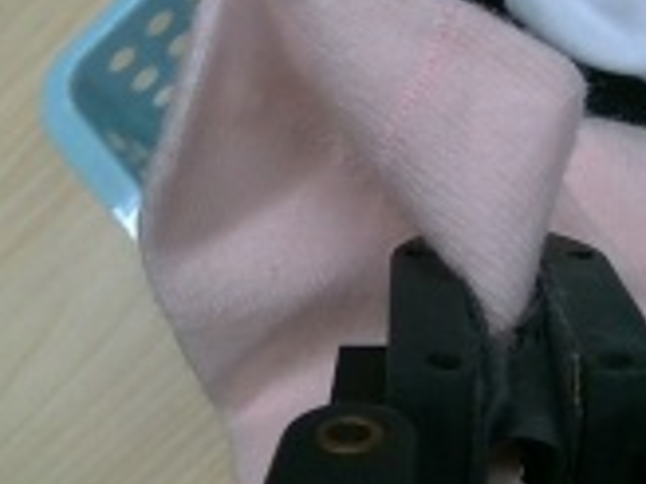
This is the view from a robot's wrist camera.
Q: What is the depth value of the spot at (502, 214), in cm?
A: 9.7
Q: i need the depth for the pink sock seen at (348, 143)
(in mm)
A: 114
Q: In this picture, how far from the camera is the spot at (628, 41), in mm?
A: 270
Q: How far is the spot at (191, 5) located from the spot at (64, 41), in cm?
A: 9.9
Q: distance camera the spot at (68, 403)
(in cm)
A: 31.6
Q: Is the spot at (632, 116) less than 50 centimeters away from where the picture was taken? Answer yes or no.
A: yes
